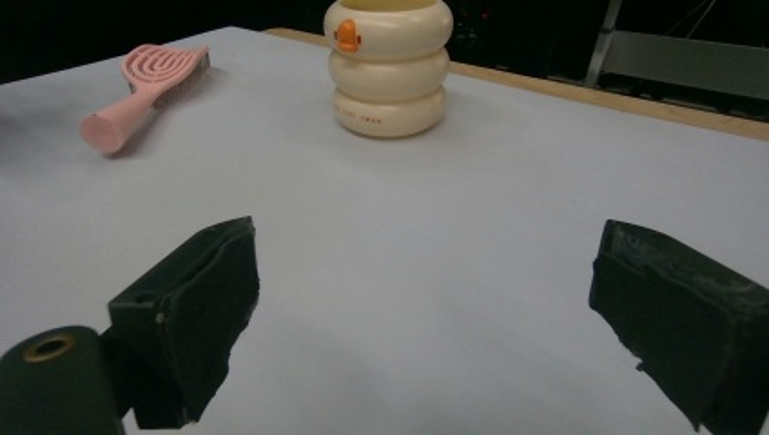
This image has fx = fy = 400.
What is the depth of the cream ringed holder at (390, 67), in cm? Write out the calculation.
Actual span ≈ 9.5 cm
Edge pixels: (329, 68), (447, 68)
Span in pixels = 447 − 329 = 118 px
Depth = focal length × actual span / span in pixels = 400 × 9.5 / 118 = 32.2 cm
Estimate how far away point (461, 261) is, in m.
0.22
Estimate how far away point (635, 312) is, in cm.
7.4
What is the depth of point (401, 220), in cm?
25.3
